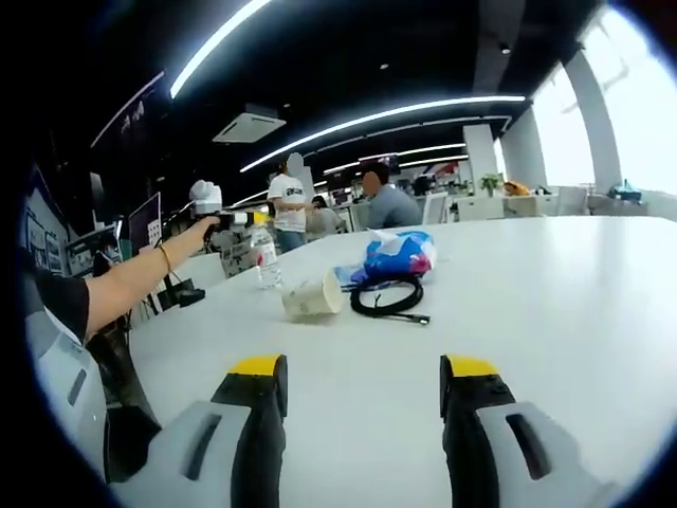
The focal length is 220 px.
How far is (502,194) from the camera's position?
2.72 m

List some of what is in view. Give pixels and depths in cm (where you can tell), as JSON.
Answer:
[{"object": "blue tissue pack", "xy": [398, 254], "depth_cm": 41.3}, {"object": "black cable coil", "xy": [386, 297]}, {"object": "paper cup", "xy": [312, 298], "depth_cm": 32.1}]

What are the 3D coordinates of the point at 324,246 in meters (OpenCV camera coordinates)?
(-0.158, -0.056, 1.014)

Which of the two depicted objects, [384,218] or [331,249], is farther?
[384,218]

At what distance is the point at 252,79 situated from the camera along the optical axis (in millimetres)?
2010

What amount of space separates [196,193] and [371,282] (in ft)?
1.35

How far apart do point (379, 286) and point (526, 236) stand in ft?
1.76

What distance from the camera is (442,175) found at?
5.25 metres

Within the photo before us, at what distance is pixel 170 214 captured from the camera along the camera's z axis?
172.27 inches

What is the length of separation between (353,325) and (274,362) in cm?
22.7

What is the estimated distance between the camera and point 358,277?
0.47 metres

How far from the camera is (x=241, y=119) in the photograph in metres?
2.74

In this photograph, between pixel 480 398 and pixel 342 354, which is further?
pixel 342 354

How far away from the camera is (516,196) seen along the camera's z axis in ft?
8.14

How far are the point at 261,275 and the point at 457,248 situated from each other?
539mm

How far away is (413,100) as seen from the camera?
3.35m

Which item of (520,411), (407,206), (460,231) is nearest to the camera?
(520,411)

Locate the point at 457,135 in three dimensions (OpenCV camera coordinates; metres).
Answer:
(2.610, -3.245, 4.906)
